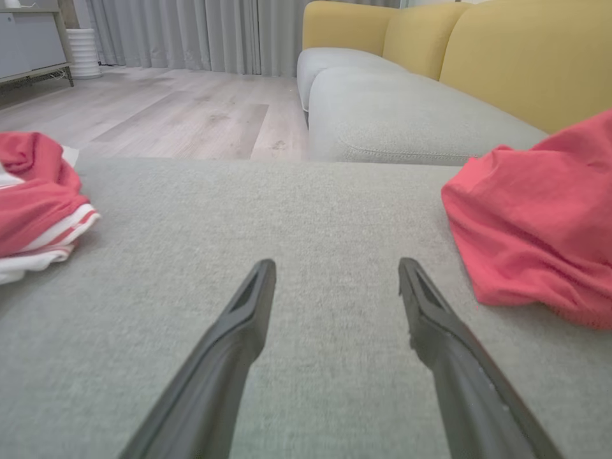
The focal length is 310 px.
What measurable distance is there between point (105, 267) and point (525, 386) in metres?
0.253

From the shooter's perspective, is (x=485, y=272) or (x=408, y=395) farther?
(x=485, y=272)

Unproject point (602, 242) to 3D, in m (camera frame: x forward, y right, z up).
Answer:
(0.147, 0.157, -0.007)

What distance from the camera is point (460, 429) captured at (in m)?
0.060

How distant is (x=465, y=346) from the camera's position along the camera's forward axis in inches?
2.70

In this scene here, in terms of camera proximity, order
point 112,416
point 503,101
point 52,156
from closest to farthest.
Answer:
point 112,416, point 52,156, point 503,101

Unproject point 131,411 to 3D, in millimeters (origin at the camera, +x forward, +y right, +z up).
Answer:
(136, -76, -79)

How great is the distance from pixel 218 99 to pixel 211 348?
8.202 feet

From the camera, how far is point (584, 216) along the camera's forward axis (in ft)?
0.496

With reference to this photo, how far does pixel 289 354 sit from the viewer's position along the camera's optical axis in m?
0.156

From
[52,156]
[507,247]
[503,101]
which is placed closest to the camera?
[507,247]

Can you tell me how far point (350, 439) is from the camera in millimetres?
125

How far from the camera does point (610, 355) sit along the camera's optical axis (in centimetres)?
15.1

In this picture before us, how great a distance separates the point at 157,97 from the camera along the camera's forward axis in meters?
2.277

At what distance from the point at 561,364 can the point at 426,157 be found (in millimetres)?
476

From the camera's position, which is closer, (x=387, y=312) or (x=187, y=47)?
(x=387, y=312)

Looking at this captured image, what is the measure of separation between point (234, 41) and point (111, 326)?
368.0 cm

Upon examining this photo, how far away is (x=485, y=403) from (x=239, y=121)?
1.970 m

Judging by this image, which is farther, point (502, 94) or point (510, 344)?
point (502, 94)

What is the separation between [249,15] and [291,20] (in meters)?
0.407

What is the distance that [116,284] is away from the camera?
0.640ft

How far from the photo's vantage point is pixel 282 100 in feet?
7.765

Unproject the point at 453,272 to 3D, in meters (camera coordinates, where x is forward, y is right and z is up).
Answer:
(0.204, 0.101, -0.029)
